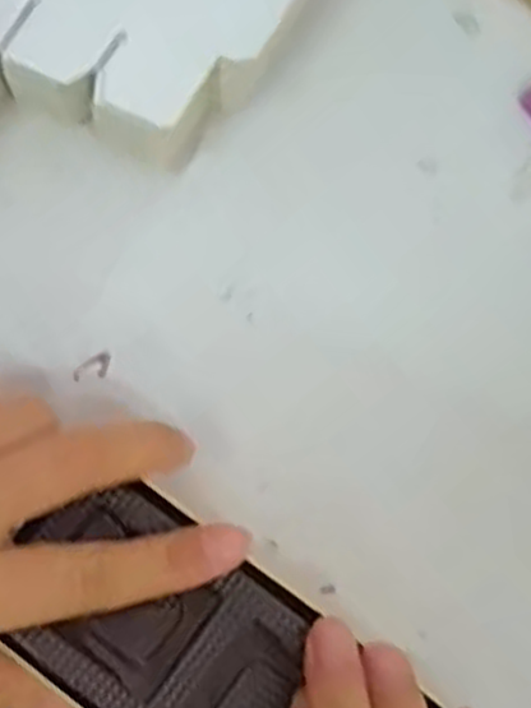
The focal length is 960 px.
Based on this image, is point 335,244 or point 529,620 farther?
point 335,244

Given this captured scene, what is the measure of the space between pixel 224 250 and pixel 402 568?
111 millimetres

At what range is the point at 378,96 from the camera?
1.046 feet

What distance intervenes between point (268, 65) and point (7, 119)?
8.6 cm

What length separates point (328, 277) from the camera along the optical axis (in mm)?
305

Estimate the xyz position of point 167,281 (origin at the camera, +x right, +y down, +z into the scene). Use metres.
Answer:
(-0.031, -0.022, 0.298)

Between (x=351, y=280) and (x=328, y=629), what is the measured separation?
0.116m

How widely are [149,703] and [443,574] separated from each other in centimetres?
9.5

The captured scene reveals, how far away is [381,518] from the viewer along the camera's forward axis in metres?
0.285

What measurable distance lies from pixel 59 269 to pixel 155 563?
0.105 meters

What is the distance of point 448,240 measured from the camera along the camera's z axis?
12.29 inches

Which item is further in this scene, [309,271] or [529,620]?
[309,271]

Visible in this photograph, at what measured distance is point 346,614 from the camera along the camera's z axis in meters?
0.273

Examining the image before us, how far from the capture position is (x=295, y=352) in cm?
29.8

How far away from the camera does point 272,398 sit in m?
0.293

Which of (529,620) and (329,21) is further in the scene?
(329,21)

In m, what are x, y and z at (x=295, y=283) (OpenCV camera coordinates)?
(0.009, -0.021, 0.303)

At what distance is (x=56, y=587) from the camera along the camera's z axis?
22.8 cm

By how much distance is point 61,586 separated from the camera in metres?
0.228

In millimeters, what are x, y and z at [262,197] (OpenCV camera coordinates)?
(-1, -49, 307)
